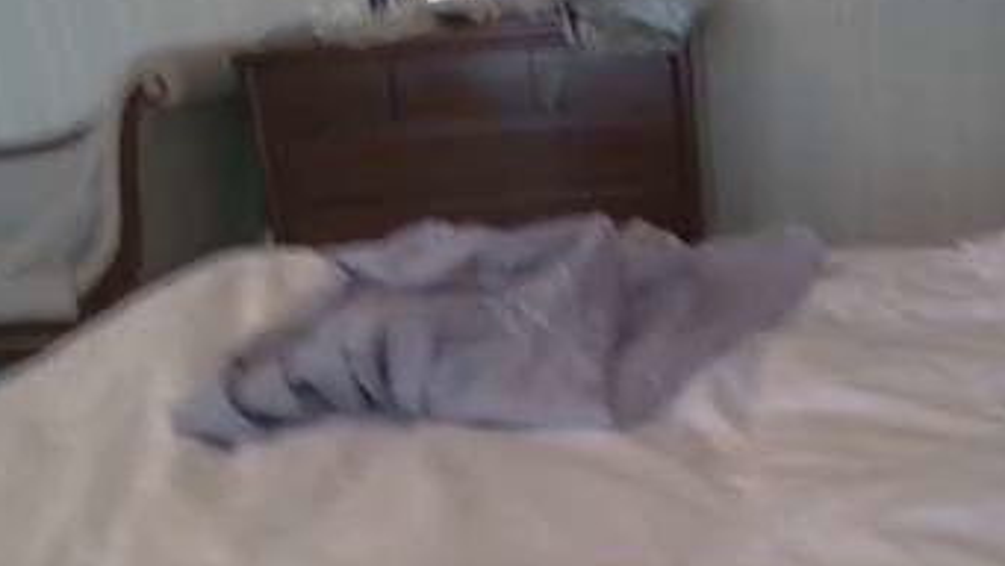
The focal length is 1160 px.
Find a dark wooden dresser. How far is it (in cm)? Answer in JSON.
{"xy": [502, 125], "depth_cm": 291.2}
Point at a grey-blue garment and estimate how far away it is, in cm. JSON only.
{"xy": [576, 322], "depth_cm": 101.6}
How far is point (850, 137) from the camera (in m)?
3.320
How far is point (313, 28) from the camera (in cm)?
302.3
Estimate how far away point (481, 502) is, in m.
0.781
